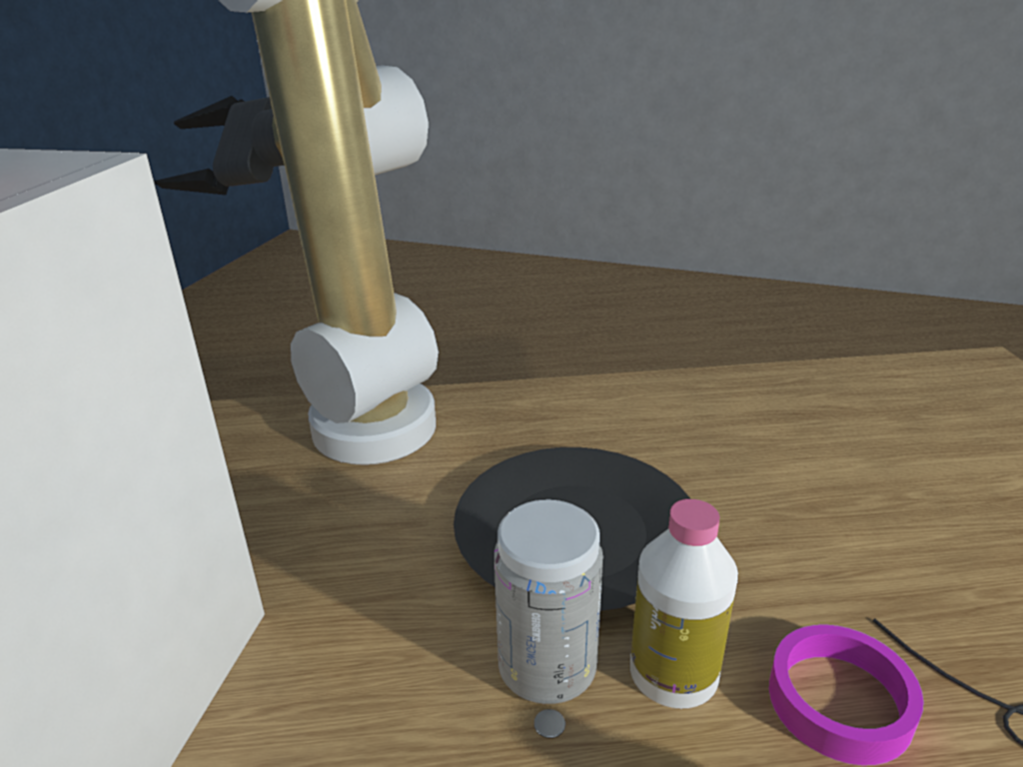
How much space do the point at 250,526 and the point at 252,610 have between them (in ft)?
0.412

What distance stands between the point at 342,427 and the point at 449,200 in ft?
10.668

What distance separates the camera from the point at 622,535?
0.667m

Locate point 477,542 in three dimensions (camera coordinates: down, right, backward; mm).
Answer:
(136, -30, -649)

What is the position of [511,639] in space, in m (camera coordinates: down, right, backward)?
(0.170, 0.000, -0.503)

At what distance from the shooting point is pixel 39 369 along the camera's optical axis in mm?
358

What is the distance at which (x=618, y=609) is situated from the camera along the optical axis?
1.965ft

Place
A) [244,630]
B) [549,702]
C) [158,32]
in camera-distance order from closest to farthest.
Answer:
1. [549,702]
2. [244,630]
3. [158,32]

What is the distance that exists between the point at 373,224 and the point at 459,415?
0.246m

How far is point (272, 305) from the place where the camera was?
3.371 m

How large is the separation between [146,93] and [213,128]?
42.3cm

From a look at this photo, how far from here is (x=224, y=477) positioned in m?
0.527

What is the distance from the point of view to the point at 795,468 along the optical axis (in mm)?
753

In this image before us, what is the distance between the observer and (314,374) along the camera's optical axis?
2.465 feet

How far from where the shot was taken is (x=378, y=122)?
718mm

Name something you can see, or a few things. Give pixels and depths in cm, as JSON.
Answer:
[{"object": "coin", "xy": [549, 723], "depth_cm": 51.1}]

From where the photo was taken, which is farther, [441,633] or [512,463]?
[512,463]
